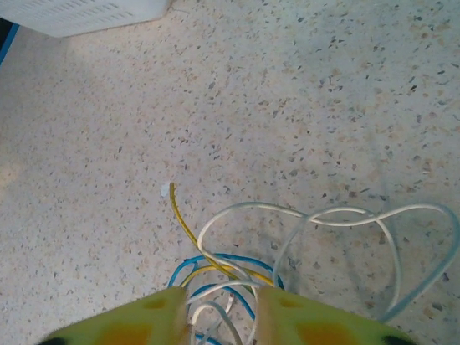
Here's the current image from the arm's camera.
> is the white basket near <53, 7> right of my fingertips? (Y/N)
N
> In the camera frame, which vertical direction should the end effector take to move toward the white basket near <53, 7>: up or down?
up
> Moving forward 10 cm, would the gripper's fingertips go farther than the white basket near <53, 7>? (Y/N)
N
